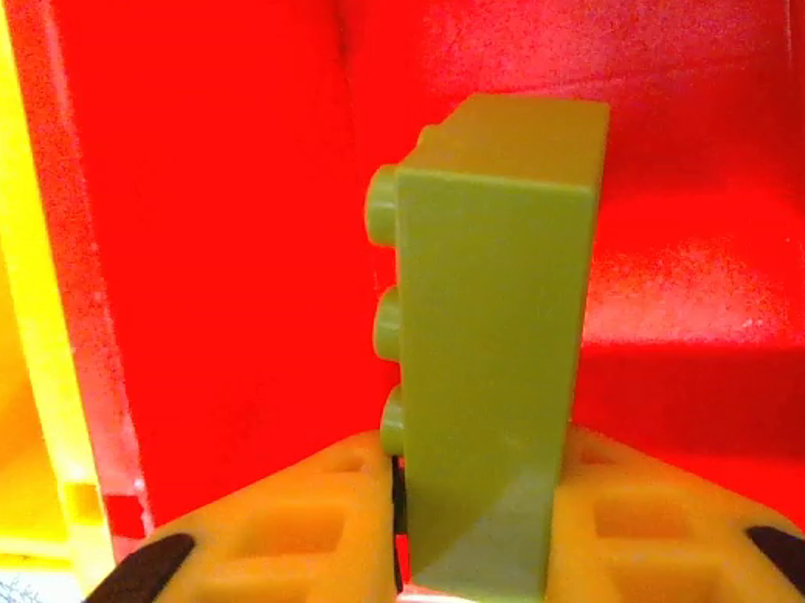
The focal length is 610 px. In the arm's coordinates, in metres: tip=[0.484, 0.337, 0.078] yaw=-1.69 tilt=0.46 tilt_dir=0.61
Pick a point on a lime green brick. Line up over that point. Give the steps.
Lime green brick: at (494, 340)
Going straight down, the gripper lands at: (466, 461)
Offset right in the picture: about 0.011 m
Offset up in the picture: about 0.026 m
Picture right, in the arm's axes = (cos(yaw), sin(yaw)) = (cos(-1.69), sin(-1.69)) = (-0.119, -0.993)
Picture up, in the arm's axes = (-sin(yaw), cos(yaw)) = (0.993, -0.119)
Move = offset right * picture right + offset up * picture up = 0.011 * (-0.119, -0.993) + 0.026 * (0.993, -0.119) = (0.025, -0.014) m
Goal = tip + move = (0.484, 0.337) + (0.025, -0.014) = (0.509, 0.323) m
Distance to move = sqrt(0.025^2 + (-0.014)^2) = 0.029 m
Lined up before moving (within 0.02 m)? 0.029 >= 0.02, so no
